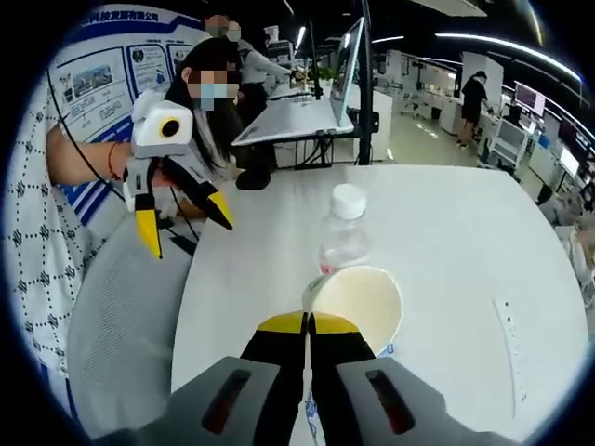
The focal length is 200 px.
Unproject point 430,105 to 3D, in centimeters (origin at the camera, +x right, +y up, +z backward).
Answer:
(278.8, 271.3, -313.4)

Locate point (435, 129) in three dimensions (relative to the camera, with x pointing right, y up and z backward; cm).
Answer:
(254.3, 190.6, -292.2)

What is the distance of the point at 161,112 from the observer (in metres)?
0.140

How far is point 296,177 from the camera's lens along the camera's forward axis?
512 mm

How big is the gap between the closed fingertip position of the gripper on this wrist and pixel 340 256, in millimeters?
75

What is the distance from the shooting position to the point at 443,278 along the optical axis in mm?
274

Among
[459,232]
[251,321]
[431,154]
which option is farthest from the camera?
[431,154]

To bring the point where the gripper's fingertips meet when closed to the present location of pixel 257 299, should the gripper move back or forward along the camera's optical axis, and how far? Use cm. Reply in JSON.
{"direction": "forward", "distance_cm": 15.8}

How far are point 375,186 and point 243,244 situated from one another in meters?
0.338

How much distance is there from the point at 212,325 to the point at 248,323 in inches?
2.49

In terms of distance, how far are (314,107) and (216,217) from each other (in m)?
0.481

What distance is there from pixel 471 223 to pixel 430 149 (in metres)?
2.628

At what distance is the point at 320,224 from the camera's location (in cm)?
38.7

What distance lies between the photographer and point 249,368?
52mm

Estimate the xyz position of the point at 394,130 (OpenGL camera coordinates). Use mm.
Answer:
(1455, 1584, -2749)

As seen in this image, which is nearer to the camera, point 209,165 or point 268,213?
point 268,213

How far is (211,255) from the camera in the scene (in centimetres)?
35.4

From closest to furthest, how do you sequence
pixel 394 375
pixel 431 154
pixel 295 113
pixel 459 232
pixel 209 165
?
1. pixel 394 375
2. pixel 459 232
3. pixel 295 113
4. pixel 209 165
5. pixel 431 154

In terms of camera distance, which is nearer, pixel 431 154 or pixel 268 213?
pixel 268 213

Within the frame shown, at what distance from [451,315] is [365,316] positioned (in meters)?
0.236

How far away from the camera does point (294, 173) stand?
1.737ft

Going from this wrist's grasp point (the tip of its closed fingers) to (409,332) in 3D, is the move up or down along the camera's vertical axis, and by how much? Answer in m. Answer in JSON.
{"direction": "down", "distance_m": 0.099}

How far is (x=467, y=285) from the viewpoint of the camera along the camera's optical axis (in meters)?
0.253

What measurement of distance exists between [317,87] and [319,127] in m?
1.067

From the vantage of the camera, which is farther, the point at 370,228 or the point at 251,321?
the point at 370,228

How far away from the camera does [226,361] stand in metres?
0.054

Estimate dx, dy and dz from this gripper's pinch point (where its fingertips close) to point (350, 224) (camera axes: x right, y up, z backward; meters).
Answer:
(0.028, 0.057, -0.049)
